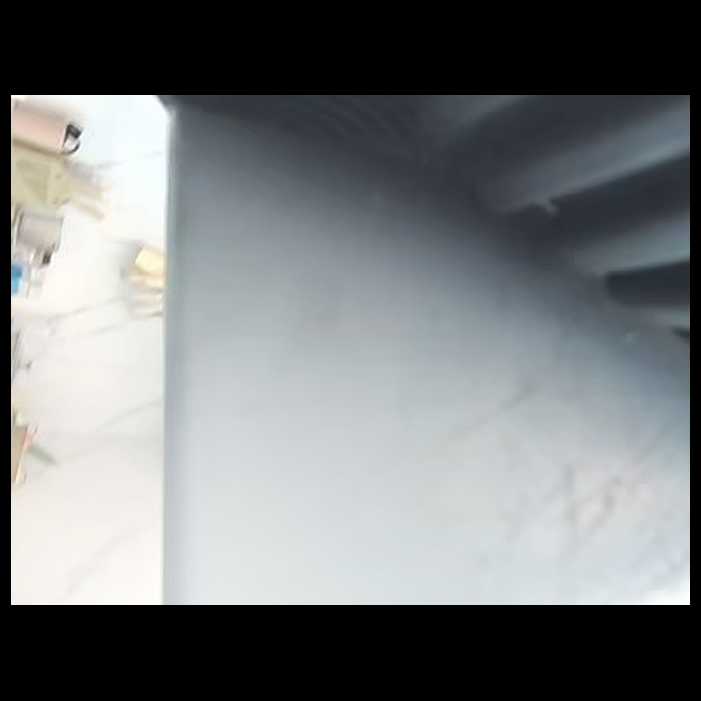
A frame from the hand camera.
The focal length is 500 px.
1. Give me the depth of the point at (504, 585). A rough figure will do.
approx. 7 cm
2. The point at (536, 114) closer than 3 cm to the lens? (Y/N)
N
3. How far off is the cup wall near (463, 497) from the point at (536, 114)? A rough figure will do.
approx. 5 cm
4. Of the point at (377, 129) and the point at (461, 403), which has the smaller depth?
the point at (377, 129)
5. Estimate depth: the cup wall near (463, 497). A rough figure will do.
approx. 7 cm
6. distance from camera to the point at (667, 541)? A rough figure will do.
approx. 11 cm
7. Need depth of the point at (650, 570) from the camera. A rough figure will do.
approx. 10 cm
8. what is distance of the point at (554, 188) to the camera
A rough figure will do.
approx. 7 cm
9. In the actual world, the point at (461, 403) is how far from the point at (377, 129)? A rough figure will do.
approx. 5 cm
